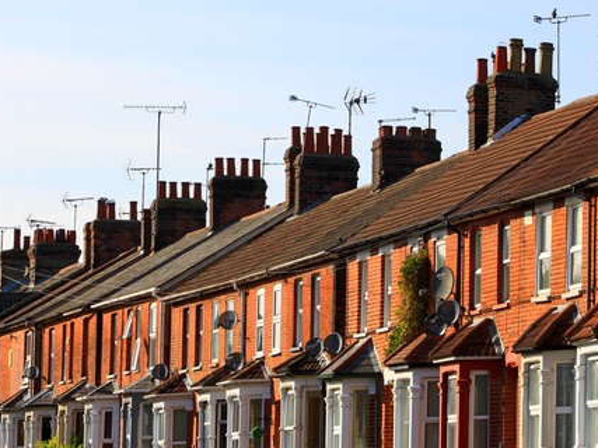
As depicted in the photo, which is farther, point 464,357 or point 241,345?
point 241,345

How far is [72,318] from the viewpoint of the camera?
6455 centimetres

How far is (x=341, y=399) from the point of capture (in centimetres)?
4160

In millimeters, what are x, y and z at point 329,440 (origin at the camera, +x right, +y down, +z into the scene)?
(613, 4303, 42408)

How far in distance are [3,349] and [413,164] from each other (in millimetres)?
26157

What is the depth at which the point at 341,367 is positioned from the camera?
41.4m

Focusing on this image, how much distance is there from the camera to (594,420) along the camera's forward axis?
31260mm

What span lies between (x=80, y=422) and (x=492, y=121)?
68.3ft

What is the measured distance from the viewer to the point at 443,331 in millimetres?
37537

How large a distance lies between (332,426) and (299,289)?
4.79 metres

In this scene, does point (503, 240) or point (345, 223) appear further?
point (345, 223)

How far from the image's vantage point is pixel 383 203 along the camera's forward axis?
47.3m

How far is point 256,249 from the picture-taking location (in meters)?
53.1

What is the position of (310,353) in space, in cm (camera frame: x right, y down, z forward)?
(23, 265, 4359)

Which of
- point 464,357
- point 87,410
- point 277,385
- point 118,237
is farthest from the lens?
point 118,237

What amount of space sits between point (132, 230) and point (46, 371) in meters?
10.8

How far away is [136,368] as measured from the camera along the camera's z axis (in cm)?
5827

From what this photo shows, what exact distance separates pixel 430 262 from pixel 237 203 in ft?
88.0

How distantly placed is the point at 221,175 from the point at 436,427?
29.0 metres

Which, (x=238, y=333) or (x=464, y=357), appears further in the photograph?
(x=238, y=333)

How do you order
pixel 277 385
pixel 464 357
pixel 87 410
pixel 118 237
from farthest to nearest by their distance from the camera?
pixel 118 237 > pixel 87 410 > pixel 277 385 > pixel 464 357

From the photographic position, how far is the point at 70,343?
65047 millimetres

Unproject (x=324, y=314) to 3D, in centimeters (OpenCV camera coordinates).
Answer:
(53, 189, 4469)
